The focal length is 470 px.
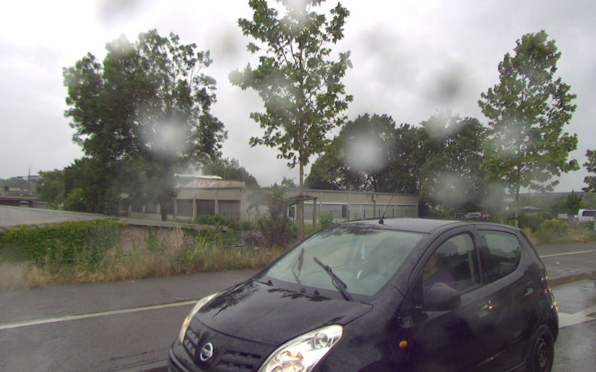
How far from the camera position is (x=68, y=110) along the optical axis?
32.6 metres

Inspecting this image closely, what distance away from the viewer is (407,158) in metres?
69.3

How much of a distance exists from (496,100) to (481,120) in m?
48.6

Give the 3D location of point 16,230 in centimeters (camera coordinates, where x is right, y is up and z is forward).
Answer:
(-1031, -158, 1697)

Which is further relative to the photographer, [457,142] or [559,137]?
[457,142]

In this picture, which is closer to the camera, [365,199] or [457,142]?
[365,199]

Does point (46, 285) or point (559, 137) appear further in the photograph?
point (559, 137)

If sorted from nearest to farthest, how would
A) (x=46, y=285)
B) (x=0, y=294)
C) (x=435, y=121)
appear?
(x=0, y=294) → (x=46, y=285) → (x=435, y=121)

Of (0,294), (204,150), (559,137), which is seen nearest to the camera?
(0,294)

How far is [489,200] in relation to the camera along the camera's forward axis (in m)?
64.7

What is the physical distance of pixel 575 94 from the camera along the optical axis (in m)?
19.5

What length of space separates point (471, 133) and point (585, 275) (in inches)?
2182

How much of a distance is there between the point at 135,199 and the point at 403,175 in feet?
156

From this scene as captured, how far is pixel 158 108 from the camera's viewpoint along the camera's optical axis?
33772 millimetres

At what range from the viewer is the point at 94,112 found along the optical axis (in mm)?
29685

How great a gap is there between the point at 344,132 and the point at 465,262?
75590 millimetres

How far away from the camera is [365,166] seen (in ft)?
239

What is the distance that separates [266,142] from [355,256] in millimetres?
8009

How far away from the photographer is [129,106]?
1348 inches

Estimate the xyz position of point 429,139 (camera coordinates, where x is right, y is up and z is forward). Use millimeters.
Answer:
(17940, 6029, 65067)

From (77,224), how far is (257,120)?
937 centimetres

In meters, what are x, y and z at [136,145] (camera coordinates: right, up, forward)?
(-11.32, 2.71, 32.77)

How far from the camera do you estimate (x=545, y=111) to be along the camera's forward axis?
2061cm
